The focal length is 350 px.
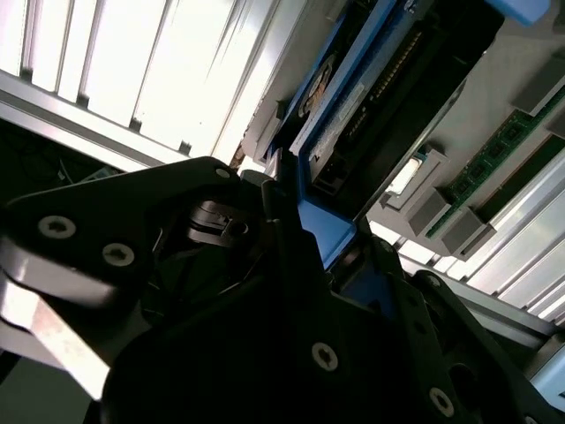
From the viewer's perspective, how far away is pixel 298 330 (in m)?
0.068

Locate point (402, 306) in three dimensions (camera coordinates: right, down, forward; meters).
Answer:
(0.032, 0.025, 0.091)

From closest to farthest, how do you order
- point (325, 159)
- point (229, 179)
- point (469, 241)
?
1. point (229, 179)
2. point (325, 159)
3. point (469, 241)

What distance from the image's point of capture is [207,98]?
25.1 cm

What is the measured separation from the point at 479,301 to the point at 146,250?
0.364 metres

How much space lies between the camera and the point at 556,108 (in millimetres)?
238

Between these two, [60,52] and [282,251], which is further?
[60,52]

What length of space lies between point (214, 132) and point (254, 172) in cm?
14.6

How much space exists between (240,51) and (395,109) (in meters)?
0.153

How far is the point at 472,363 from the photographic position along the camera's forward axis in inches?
3.80

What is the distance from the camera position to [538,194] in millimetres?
284

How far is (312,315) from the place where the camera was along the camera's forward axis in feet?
0.240

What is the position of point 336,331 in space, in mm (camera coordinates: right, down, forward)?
(11, 25, 72)

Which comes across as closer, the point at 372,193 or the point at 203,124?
the point at 372,193

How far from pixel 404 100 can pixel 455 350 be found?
0.080m

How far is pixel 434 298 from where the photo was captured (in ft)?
0.381

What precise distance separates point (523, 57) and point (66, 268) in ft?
0.917

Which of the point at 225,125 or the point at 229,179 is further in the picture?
the point at 225,125

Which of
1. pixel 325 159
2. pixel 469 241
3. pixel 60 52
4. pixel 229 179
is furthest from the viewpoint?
pixel 469 241

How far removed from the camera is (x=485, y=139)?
0.252m

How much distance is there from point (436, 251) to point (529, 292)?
0.121 metres

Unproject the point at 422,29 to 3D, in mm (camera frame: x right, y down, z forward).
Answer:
(45, -57, 110)

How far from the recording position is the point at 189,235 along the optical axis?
0.339 ft
